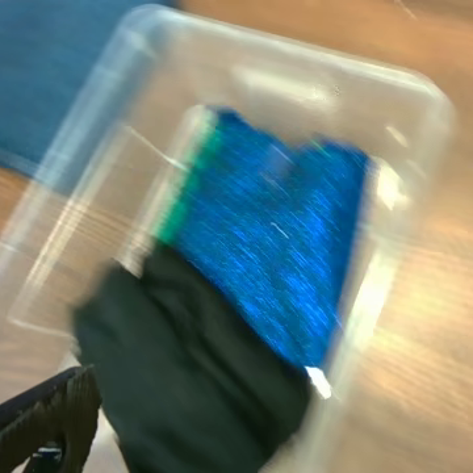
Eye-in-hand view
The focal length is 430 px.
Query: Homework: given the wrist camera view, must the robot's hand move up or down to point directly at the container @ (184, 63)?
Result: Move the hand up.
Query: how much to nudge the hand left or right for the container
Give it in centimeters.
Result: I'd say 11.0 centimeters left.
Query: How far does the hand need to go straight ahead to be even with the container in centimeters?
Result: Close to 37.1 centimeters.
